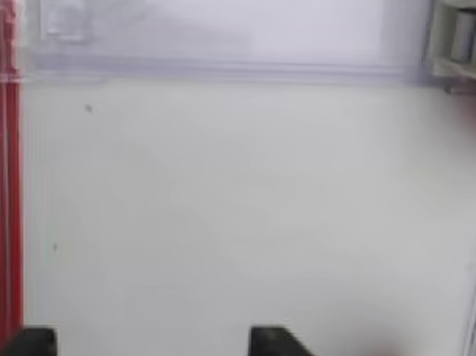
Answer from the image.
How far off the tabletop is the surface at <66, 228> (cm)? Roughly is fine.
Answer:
0cm
